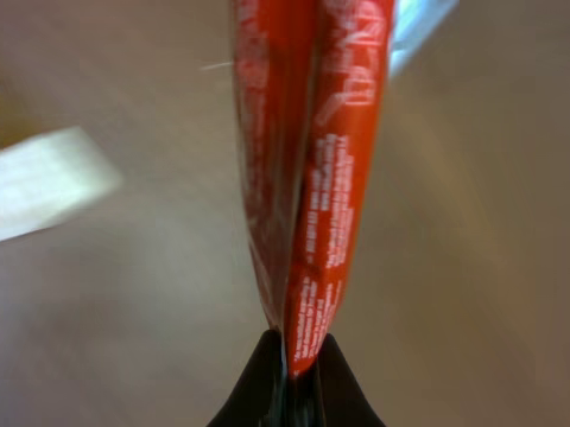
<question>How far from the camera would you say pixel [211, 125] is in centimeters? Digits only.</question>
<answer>28.8</answer>
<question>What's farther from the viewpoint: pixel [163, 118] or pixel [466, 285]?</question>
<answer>pixel [466, 285]</answer>
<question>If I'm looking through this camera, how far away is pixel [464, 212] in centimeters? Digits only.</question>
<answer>40.7</answer>
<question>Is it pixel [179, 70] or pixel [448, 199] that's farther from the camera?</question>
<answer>pixel [448, 199]</answer>
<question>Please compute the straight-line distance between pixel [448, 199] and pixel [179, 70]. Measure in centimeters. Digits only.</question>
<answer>28.8</answer>
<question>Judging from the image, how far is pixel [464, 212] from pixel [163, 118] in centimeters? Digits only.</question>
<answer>31.7</answer>
